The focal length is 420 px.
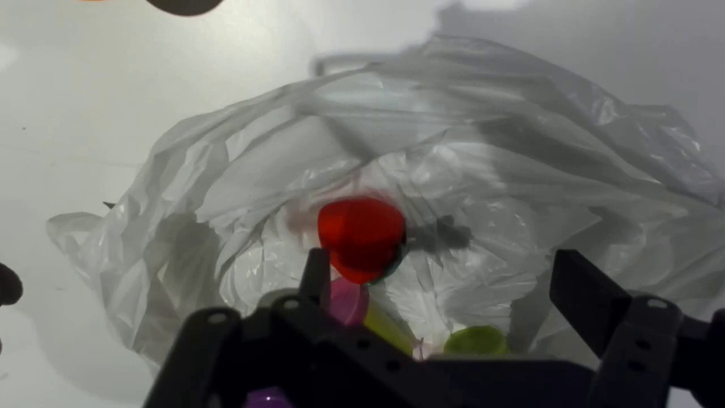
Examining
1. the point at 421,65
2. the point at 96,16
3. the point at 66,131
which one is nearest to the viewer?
the point at 421,65

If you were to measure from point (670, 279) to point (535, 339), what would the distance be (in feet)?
0.291

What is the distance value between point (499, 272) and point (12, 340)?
32.7cm

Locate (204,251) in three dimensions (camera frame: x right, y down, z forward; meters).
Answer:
(-0.092, 0.026, 0.239)

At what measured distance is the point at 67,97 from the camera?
0.728 feet

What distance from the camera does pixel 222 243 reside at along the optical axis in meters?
0.238

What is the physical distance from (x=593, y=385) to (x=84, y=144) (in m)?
0.261

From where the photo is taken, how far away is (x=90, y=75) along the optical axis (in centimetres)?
21.7

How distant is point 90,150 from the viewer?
233 mm

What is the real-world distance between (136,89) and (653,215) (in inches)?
10.51

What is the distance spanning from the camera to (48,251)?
258 millimetres

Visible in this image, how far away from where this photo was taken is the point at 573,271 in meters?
0.143

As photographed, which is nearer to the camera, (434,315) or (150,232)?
(150,232)

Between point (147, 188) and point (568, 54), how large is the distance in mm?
212

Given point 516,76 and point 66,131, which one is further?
point 66,131

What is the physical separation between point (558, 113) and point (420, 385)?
0.128 metres

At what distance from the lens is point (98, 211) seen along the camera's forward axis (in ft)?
0.811

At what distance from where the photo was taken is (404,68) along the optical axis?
0.520 feet

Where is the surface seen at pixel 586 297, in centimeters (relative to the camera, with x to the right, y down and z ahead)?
(7.2, 3.0, 13.5)

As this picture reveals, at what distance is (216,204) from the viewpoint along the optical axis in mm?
200

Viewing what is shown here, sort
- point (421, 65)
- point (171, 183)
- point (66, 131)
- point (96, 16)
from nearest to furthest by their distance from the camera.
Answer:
point (421, 65) → point (171, 183) → point (96, 16) → point (66, 131)

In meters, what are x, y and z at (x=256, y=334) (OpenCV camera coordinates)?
(-0.029, 0.034, 0.110)

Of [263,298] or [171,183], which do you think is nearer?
[171,183]
